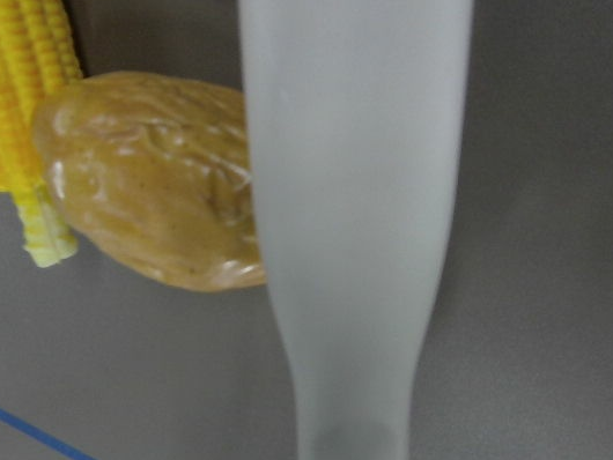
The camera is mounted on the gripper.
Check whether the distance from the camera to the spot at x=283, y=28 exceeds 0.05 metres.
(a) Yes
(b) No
a
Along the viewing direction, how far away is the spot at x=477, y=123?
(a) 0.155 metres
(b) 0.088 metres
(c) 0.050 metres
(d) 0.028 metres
a
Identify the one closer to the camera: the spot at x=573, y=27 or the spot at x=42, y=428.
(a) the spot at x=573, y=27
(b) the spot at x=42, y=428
a
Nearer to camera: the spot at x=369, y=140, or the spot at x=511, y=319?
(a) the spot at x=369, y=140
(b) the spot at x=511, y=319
a
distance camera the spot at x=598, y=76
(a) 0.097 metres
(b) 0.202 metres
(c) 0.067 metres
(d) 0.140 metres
d
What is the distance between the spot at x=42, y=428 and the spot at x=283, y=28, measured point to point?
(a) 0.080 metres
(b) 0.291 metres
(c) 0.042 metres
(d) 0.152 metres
b
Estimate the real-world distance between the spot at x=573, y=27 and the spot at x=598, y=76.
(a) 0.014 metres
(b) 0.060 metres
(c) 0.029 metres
a
